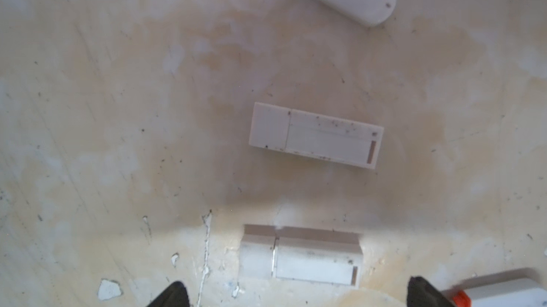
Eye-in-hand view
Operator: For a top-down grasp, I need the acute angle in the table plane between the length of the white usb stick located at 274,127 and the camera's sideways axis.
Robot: 9°
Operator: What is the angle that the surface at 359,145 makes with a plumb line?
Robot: 84°
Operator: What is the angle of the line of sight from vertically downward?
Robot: 12°
